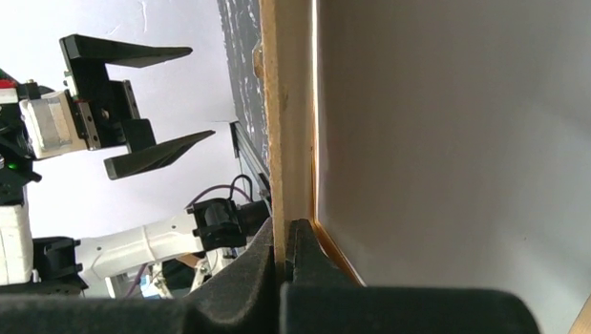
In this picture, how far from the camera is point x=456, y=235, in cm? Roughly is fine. 21cm
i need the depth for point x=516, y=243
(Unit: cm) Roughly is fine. 17cm
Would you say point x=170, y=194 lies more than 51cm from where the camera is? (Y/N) Y
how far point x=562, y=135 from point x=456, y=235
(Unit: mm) 86mm
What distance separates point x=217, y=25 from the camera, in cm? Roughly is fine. 88cm
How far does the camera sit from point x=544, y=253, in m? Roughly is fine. 0.16m
